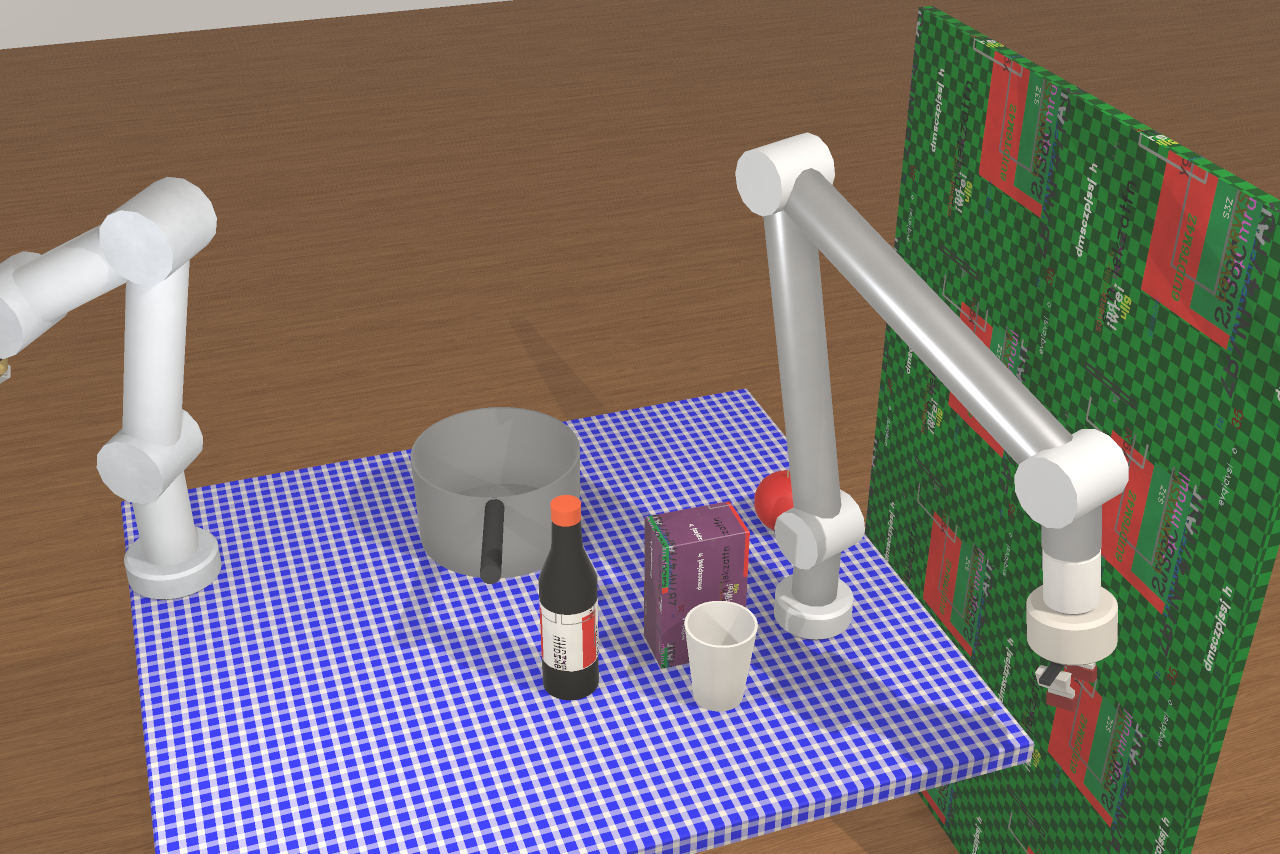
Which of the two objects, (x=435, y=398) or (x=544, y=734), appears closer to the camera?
(x=544, y=734)

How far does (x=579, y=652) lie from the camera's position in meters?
1.529

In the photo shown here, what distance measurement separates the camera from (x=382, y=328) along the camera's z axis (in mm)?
3626

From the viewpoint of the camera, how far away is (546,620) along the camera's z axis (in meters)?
1.516

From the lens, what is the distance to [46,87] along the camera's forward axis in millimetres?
5098

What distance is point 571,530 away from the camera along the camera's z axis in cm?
146.4

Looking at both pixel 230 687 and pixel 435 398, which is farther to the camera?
pixel 435 398

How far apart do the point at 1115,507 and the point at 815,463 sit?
1.256 ft

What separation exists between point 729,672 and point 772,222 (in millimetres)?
455

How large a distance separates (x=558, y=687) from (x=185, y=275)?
572 mm

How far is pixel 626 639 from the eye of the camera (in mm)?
1644

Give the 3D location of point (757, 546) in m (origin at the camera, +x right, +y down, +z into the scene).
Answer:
(0.142, 0.144, 1.791)

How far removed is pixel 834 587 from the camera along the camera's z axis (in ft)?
5.366

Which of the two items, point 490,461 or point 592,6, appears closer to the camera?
point 490,461

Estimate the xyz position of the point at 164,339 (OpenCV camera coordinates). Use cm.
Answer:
(-49.2, -9.0, 153.6)

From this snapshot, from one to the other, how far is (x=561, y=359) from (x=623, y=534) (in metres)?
1.720

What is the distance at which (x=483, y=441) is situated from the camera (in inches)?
73.22
